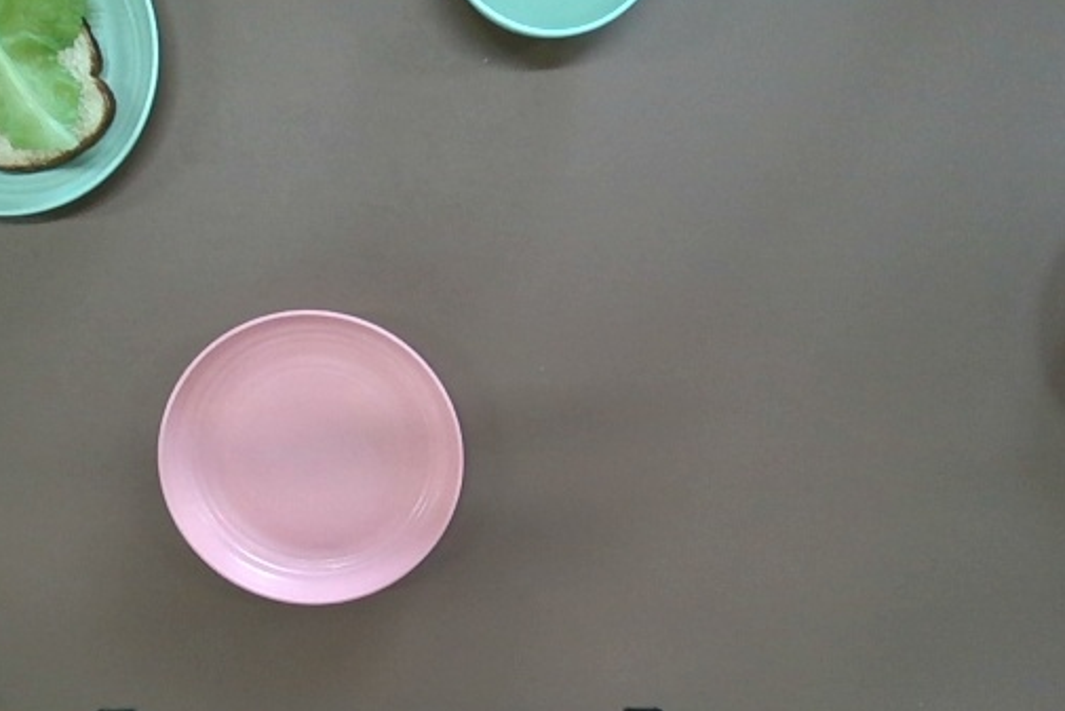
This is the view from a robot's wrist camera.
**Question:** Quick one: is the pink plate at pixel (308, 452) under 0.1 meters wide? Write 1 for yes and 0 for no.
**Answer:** 0

